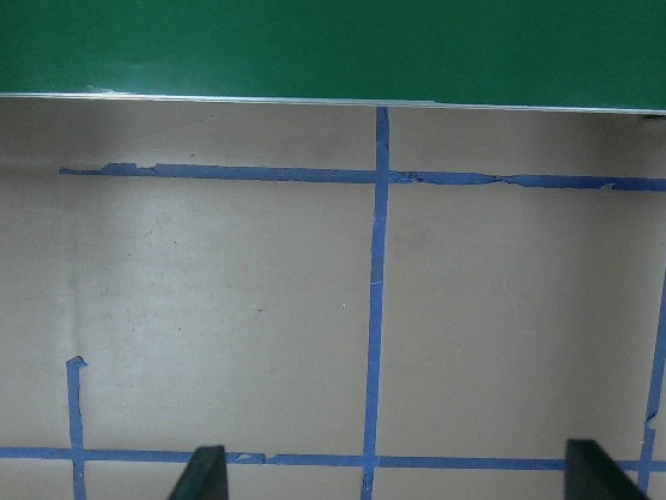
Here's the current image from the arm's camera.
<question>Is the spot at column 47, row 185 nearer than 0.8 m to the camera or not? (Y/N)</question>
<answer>Y</answer>
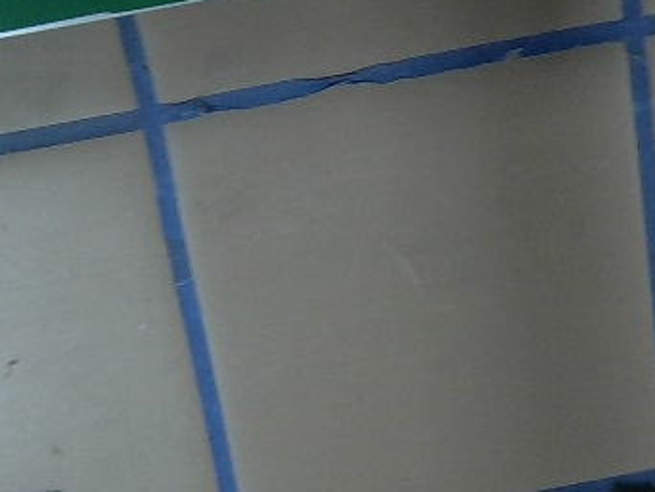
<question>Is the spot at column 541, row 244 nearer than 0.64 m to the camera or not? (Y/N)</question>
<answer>Y</answer>
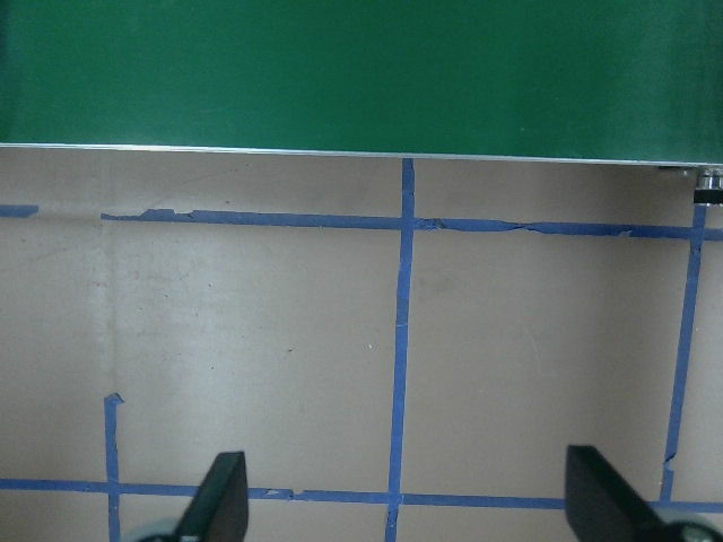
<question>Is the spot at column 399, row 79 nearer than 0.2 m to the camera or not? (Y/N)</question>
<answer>N</answer>
